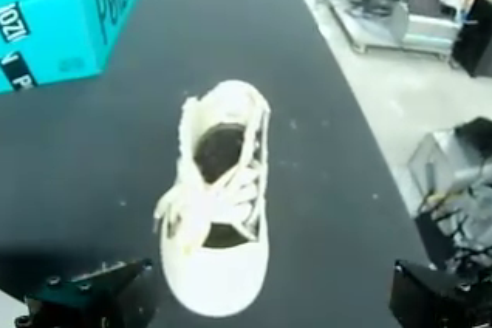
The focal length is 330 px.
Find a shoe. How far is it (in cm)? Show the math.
Pixel: (215, 214)
Edge pixels: (160, 198), (265, 199)
Apparent size = √((265 - 160)² + (199 - 198)²) = 105 px
Physical size ≈ 8.9 cm
Depth = focal length × physical size / apparent size = 330 × 8.9 / 105 = 28.0 cm
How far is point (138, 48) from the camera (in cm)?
52.7
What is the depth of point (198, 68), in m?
0.499
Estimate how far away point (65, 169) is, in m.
0.350
